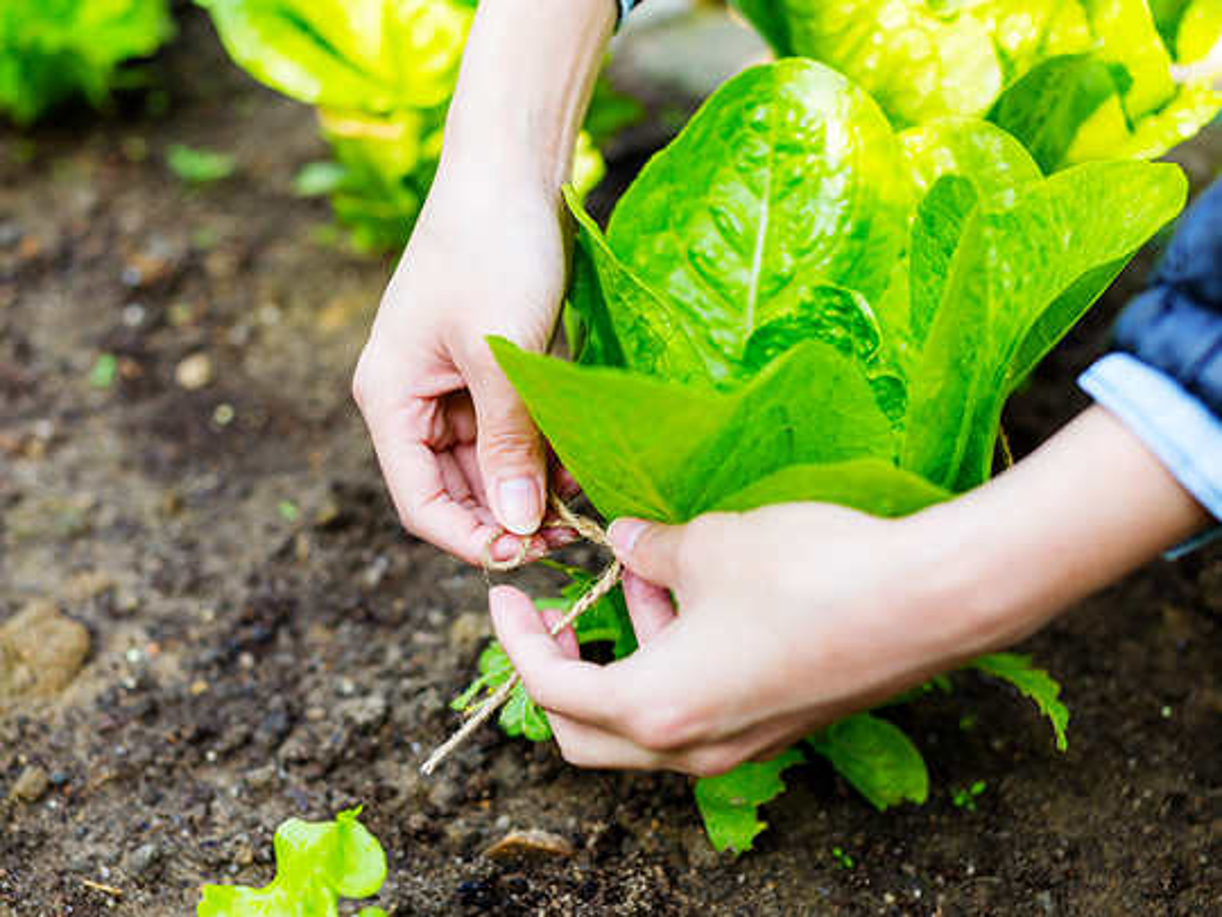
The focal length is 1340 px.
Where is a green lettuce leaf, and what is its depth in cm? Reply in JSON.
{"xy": [695, 426], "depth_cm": 40.6}
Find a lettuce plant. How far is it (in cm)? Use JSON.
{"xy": [824, 338], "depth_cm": 48.7}
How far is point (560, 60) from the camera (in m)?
0.541
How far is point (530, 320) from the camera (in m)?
0.488
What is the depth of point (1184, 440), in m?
0.384
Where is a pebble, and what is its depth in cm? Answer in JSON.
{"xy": [530, 845], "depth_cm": 54.3}
